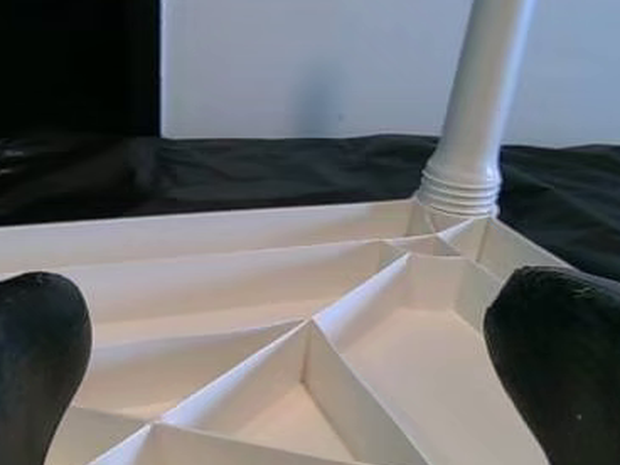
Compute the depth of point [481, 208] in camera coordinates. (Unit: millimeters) 455
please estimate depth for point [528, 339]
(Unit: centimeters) 9.6
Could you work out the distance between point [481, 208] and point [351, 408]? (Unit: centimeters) 22.7
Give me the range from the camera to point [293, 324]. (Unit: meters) 0.301
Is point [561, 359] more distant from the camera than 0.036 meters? Yes.
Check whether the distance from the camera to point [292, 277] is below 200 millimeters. No.
